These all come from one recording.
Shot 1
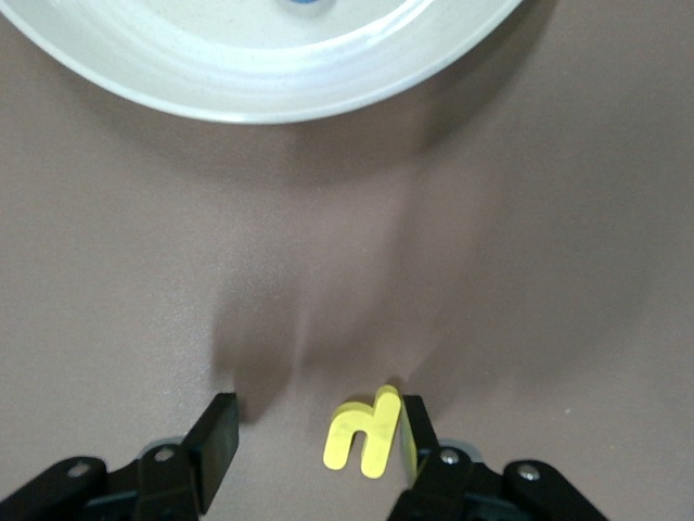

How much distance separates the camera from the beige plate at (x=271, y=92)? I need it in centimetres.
approximately 13.1 centimetres

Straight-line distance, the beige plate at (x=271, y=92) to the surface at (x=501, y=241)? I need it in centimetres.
approximately 9.2 centimetres

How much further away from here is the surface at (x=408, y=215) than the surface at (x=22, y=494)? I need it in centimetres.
approximately 5.0 centimetres

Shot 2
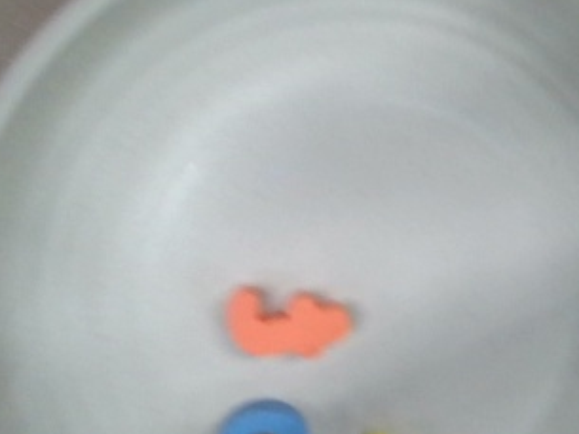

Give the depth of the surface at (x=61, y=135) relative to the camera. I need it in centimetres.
approximately 17.7 centimetres

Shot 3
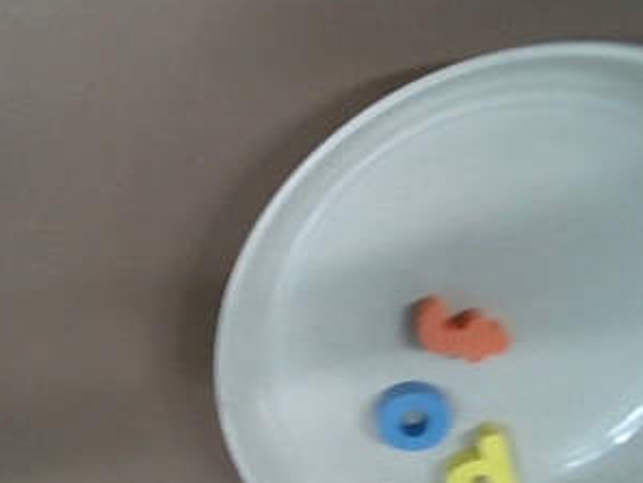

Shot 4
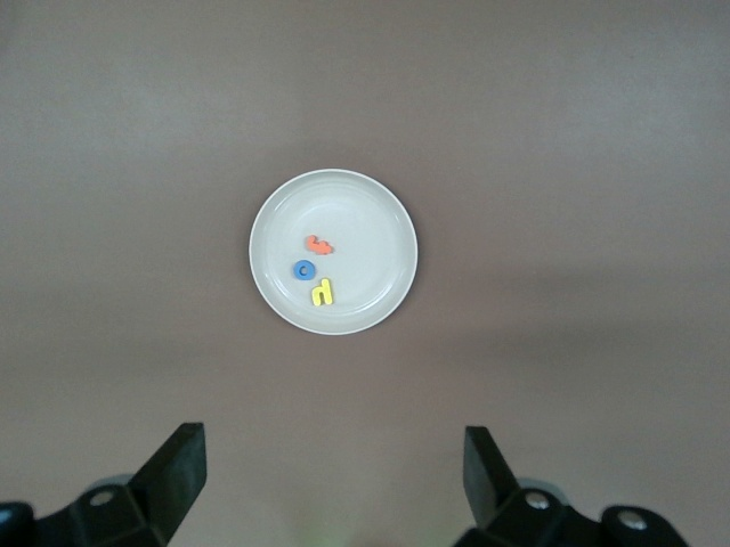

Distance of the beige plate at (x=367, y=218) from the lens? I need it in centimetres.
approximately 53.0 centimetres

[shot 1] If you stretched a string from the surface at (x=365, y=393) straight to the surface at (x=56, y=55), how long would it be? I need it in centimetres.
approximately 14.7 centimetres

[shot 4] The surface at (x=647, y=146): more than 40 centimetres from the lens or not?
yes

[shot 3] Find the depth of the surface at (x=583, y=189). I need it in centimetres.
approximately 26.4 centimetres

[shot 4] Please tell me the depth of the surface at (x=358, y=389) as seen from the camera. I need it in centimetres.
approximately 58.2 centimetres

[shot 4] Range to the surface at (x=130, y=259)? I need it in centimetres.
approximately 54.6 centimetres

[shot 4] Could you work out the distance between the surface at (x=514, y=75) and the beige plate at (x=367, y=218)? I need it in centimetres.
approximately 23.3 centimetres

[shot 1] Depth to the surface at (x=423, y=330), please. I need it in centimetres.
approximately 15.4 centimetres

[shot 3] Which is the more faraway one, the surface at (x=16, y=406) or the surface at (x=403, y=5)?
the surface at (x=16, y=406)

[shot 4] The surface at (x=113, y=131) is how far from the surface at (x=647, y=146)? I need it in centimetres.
approximately 62.7 centimetres

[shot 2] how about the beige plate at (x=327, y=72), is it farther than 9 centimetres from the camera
yes

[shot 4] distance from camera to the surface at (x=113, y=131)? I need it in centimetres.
approximately 51.3 centimetres

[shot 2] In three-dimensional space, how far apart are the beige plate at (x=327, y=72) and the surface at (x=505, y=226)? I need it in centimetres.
approximately 6.2 centimetres

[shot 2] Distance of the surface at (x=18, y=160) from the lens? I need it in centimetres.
approximately 17.2 centimetres

